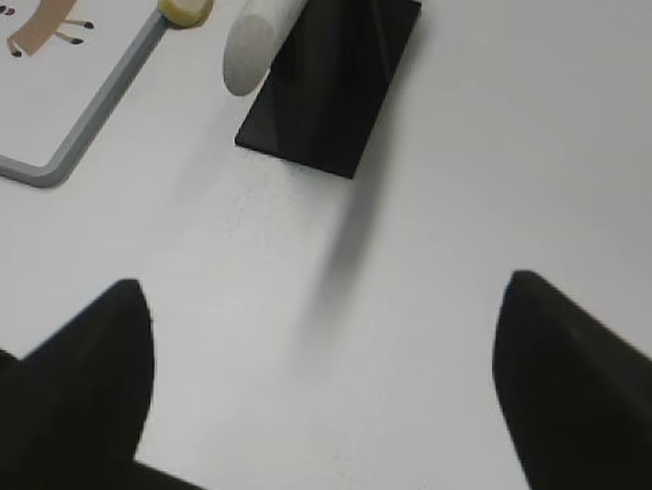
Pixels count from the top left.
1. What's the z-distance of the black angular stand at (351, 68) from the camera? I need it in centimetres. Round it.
about 43 cm
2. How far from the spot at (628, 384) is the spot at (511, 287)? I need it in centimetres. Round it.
about 3 cm
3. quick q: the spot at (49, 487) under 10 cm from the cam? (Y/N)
Y
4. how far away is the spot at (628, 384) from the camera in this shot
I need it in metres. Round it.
about 0.08 m
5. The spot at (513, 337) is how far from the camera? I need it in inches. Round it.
about 4 in
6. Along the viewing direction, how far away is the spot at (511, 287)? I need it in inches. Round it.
about 4 in
